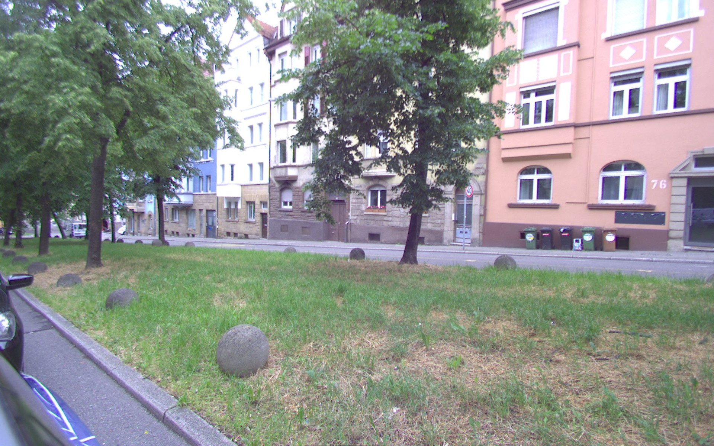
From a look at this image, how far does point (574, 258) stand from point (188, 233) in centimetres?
3715

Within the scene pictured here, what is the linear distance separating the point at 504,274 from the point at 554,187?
10.8 m

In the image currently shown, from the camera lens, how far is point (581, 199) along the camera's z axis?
15.3m

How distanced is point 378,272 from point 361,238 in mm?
15376

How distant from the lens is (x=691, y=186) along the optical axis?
13.3 m

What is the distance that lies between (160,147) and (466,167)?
710cm

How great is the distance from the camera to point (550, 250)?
15.3 meters

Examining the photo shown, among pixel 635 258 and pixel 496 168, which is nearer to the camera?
pixel 635 258

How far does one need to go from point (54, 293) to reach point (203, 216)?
1231 inches

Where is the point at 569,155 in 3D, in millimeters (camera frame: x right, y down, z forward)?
(9106, -2691, 15514)

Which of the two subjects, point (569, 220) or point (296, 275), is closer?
point (296, 275)

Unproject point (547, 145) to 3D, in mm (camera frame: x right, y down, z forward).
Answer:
(8456, -3193, 15959)

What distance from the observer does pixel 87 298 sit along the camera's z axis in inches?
270

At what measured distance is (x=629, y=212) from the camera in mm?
14291

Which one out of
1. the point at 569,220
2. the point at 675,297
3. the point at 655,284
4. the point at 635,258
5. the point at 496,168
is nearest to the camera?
the point at 675,297

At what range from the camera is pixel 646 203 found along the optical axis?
1398 cm

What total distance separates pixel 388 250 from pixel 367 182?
5664 millimetres

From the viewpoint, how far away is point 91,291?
7568 mm

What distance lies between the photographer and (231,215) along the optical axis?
3417cm

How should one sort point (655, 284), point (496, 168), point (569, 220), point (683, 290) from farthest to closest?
point (496, 168) → point (569, 220) → point (655, 284) → point (683, 290)

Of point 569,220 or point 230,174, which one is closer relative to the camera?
point 569,220

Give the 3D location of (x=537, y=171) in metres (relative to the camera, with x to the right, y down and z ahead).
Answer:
(10.20, -2.70, 20.35)

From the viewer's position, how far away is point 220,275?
8.17 metres
